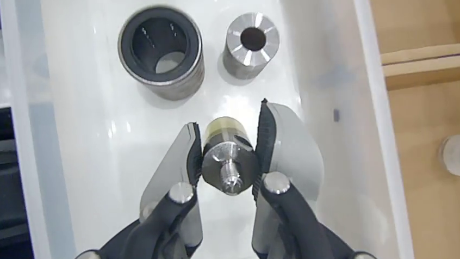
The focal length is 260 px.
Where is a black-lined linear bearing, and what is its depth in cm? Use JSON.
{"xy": [159, 53], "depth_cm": 21.2}
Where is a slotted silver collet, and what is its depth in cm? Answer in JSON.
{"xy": [251, 47], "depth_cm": 19.5}
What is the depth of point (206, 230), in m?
0.227
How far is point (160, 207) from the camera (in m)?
0.083
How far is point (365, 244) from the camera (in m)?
0.174
